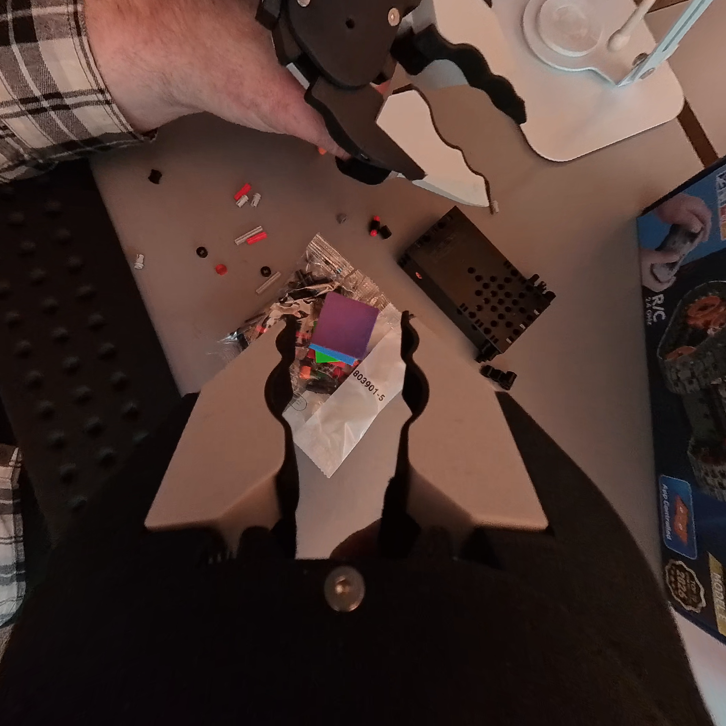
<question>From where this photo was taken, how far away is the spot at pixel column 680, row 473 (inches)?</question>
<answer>Maybe 10.4 inches.</answer>
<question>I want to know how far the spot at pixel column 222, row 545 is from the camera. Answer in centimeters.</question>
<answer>Somewhere near 6.4 centimeters.</answer>
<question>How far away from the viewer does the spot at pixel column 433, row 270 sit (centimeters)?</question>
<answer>It's about 25.3 centimeters away.</answer>
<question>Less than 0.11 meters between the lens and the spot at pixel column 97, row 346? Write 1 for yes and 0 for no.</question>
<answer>0</answer>
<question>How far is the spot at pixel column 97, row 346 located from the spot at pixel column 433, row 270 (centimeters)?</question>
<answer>Just about 23.9 centimeters.</answer>
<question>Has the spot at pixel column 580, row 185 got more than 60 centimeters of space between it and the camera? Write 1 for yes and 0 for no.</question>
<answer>0</answer>
